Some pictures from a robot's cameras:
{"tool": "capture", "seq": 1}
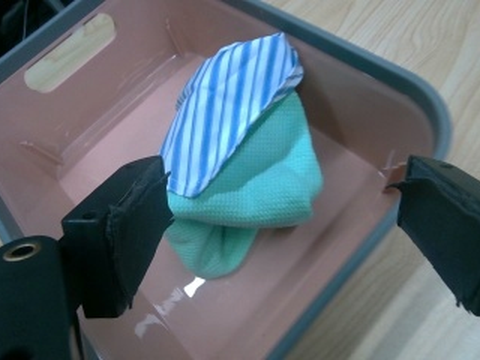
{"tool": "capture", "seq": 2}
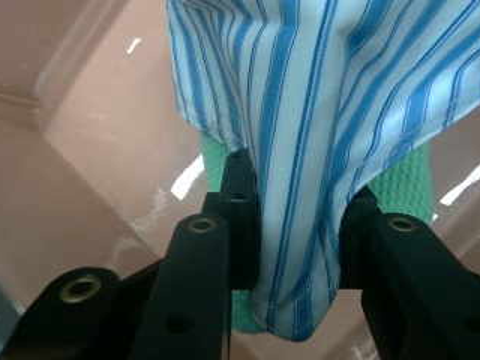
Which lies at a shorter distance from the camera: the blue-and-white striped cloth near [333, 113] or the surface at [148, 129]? blue-and-white striped cloth near [333, 113]
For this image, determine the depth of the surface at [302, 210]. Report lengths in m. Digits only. 0.077
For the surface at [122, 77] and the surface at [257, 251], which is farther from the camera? surface at [122, 77]
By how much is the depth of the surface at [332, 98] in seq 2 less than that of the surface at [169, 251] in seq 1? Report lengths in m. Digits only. 0.169
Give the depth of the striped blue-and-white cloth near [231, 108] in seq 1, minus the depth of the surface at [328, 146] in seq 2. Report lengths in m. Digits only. 0.114
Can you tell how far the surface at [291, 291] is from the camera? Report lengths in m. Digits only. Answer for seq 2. 0.086
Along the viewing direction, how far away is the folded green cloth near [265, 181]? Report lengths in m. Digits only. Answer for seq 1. 0.188
